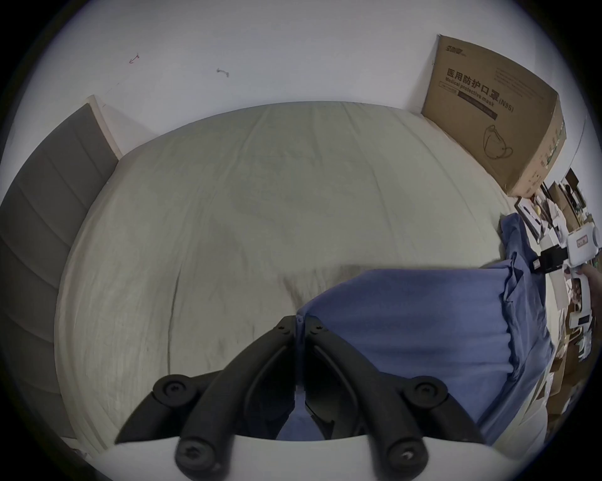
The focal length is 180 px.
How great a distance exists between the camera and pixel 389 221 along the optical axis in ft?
0.768

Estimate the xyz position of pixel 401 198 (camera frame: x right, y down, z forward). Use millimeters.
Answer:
(166, -70, 259)

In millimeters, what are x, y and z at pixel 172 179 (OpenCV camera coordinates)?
(-276, -133, 303)

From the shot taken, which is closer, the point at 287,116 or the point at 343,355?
the point at 343,355

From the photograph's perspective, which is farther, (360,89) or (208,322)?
(360,89)

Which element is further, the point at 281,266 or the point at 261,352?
the point at 281,266

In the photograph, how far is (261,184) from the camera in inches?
10.80

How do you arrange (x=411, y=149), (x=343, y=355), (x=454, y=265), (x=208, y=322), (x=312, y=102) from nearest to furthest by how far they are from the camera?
(x=343, y=355)
(x=208, y=322)
(x=454, y=265)
(x=411, y=149)
(x=312, y=102)

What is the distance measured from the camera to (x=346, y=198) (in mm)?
256

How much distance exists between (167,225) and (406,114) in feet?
3.037

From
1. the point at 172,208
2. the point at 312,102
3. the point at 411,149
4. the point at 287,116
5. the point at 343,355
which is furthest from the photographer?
the point at 312,102

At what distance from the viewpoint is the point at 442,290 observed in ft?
0.537

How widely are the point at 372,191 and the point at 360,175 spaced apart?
4.2 centimetres

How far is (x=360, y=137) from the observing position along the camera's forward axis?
1.219 feet

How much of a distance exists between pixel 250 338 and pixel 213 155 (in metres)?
0.372

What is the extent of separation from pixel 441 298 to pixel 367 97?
830 millimetres

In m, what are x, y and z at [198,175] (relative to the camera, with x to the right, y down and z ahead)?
(-0.204, -0.131, 0.300)

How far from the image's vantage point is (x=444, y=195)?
0.271 metres

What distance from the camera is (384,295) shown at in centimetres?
16.2

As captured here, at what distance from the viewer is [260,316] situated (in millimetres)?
171

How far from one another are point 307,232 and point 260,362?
177mm

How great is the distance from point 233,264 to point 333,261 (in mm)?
118

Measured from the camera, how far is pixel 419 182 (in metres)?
0.287
